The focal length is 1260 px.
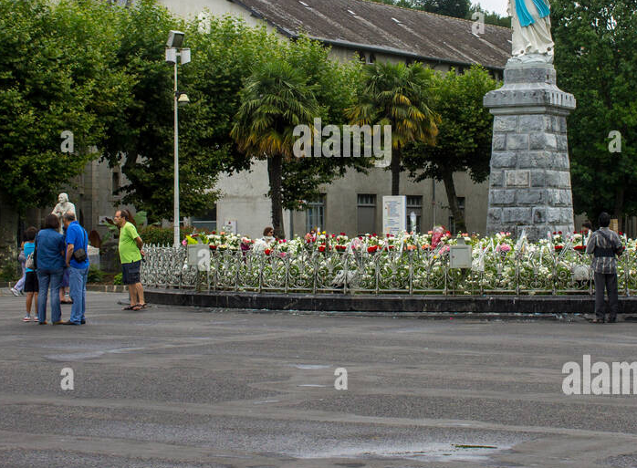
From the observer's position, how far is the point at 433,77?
6240 cm

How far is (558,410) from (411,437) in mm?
2016

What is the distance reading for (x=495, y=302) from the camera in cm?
2362

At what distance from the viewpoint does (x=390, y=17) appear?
253 feet

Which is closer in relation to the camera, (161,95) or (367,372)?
(367,372)

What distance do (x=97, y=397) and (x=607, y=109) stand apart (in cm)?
5011

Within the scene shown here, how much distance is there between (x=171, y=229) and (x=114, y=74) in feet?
21.0

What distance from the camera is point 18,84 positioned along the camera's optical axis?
44661 millimetres

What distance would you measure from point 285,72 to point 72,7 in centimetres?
888

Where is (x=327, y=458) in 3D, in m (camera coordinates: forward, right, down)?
(8.75, 0.06, 1.54)

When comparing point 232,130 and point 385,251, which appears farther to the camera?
point 232,130

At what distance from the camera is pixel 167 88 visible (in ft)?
167

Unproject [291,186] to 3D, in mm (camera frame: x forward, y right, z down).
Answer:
(57149, -1216, -2149)

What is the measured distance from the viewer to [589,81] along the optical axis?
6034 cm

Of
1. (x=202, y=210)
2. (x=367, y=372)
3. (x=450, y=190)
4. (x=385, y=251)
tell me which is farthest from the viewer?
(x=450, y=190)

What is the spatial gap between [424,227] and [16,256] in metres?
30.9

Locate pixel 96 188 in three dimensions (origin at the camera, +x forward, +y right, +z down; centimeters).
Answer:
(6030, -1057, -218)

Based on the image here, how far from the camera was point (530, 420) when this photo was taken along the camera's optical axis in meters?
10.6

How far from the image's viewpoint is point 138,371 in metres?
14.4

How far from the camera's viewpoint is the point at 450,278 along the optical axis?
24.1m

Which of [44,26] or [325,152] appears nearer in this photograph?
[44,26]

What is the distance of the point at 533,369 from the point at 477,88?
167 ft

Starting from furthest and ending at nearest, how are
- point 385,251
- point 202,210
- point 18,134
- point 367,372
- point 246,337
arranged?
point 202,210 → point 18,134 → point 385,251 → point 246,337 → point 367,372
